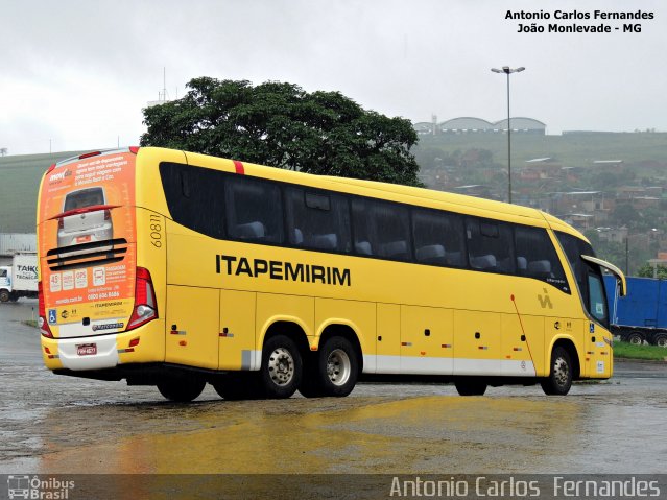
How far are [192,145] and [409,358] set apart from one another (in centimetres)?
3098

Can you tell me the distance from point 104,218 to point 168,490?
7636mm

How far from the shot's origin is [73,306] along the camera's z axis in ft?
51.1

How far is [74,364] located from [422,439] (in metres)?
6.31

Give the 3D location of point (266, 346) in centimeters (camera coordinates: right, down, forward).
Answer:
(-98, 141, 1645)

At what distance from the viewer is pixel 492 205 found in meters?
21.7

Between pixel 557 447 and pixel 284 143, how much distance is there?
36.9 meters

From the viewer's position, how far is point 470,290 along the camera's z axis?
2038 cm

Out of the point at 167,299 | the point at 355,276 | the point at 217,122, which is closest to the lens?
the point at 167,299

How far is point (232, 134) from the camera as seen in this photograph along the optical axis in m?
47.5

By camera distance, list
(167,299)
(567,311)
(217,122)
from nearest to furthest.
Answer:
(167,299), (567,311), (217,122)

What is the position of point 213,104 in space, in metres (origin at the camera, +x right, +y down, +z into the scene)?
(-5.35, -6.47, 49.84)

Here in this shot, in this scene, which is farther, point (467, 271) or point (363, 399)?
point (467, 271)

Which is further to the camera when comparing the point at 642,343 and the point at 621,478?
the point at 642,343

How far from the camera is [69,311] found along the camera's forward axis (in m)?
15.6

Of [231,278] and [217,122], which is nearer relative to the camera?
[231,278]

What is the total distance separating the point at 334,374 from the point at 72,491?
9.56 metres

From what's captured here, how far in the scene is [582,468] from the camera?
931cm

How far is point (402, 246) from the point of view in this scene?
19.0 meters

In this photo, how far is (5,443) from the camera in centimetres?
1098

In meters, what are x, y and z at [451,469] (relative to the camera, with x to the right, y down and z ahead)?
(0.96, 1.79, 9.15)

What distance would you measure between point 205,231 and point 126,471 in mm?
6919

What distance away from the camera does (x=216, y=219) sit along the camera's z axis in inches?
623
